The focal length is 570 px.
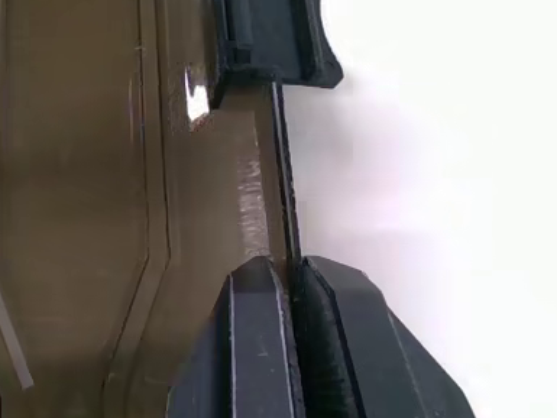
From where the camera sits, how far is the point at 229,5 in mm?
113

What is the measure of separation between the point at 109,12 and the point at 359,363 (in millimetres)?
96

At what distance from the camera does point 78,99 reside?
115 millimetres

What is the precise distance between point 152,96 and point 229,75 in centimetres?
1.8

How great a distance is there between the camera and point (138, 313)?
0.330ft

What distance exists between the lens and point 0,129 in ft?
0.355

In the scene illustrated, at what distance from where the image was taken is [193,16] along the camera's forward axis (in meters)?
0.127

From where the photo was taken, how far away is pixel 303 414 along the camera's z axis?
0.063 m

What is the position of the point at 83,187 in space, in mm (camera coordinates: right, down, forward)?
(-38, -4, 107)

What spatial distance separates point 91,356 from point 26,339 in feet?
0.038

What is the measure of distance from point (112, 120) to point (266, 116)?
3.1cm

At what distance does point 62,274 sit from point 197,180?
3.2cm

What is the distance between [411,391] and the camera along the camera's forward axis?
65 mm

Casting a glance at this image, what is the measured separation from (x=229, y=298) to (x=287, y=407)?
0.065ft

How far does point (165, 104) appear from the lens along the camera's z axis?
0.118m

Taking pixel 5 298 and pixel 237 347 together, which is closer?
pixel 237 347

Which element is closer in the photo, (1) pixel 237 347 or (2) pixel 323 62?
(1) pixel 237 347

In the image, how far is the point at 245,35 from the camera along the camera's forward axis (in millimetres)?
111

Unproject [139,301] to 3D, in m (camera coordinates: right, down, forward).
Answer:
(-0.025, 0.017, 0.101)

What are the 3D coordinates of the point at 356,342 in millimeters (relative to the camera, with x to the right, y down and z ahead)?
(9, 16, 70)
